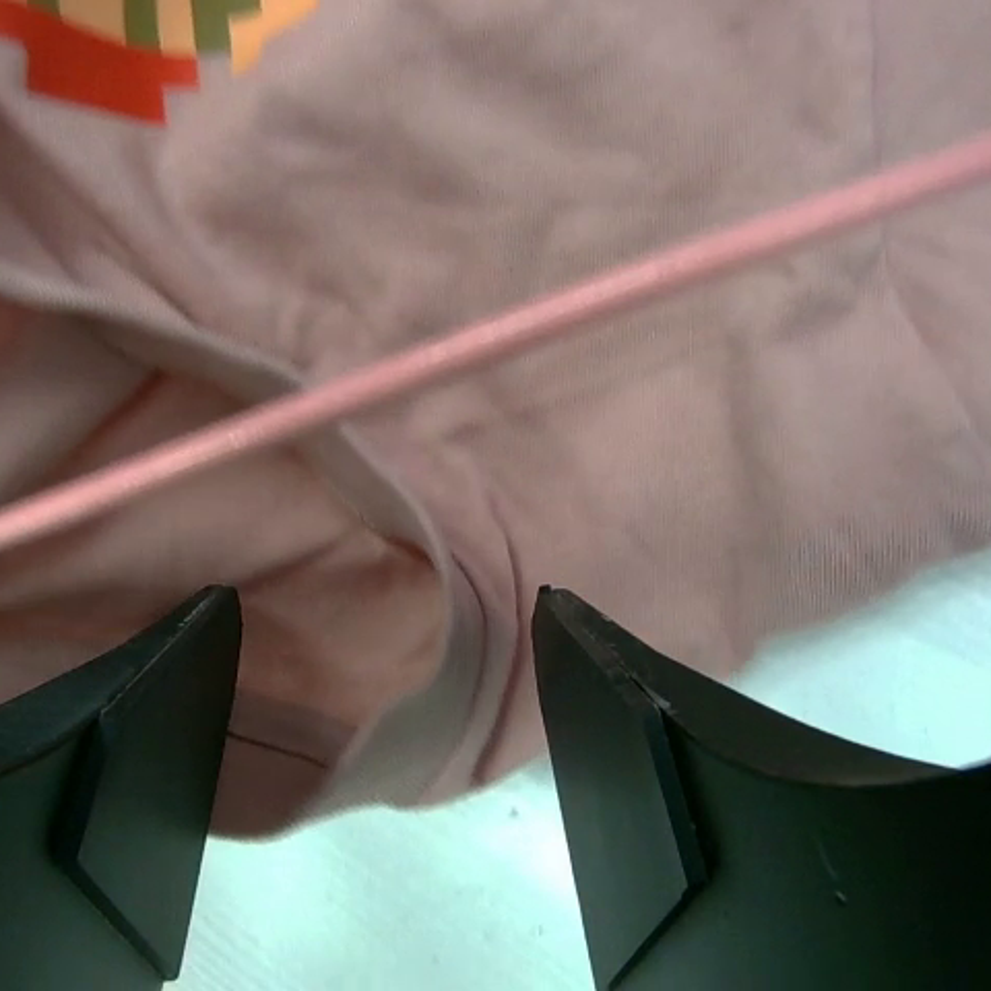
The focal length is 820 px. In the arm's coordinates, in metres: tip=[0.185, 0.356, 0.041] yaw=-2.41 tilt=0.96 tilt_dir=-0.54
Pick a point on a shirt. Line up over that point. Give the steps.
Shirt: at (475, 618)
Spot straight below the gripper: (422, 597)
Offset right in the image ≈ 0.012 m
Offset up in the image ≈ -0.004 m
Image right, in the arm's axes = (cos(yaw), sin(yaw)) = (cos(-2.41), sin(-2.41)) = (-0.744, -0.668)
Image up, in the arm's axes = (-sin(yaw), cos(yaw)) = (0.668, -0.744)
Move = offset right * image right + offset up * image up = 0.012 * (-0.744, -0.668) + (-0.004) * (0.668, -0.744) = (-0.012, -0.005) m
New position = tip + move = (0.185, 0.356) + (-0.012, -0.005) = (0.173, 0.351) m
Length of the move = sqrt((-0.012)^2 + (-0.005)^2) = 0.013 m
Lined up to begin with (within 0.02 m)? 0.013 < 0.02, so yes
